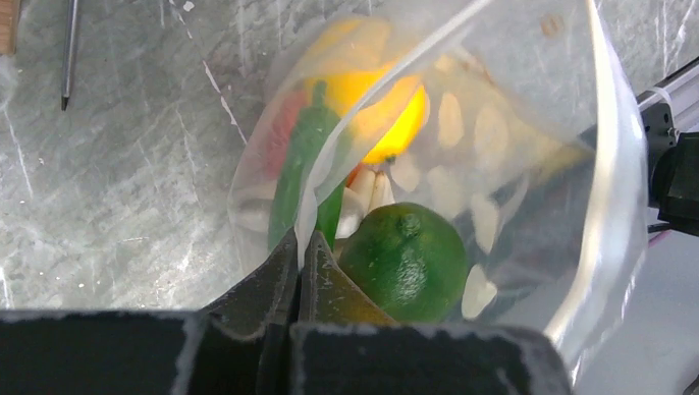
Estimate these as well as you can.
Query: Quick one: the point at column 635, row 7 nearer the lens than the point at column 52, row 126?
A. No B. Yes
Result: A
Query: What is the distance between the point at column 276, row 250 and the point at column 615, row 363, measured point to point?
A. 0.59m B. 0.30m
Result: A
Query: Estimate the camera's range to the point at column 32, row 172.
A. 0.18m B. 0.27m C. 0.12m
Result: B
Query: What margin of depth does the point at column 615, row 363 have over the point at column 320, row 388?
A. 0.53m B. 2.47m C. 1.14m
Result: A
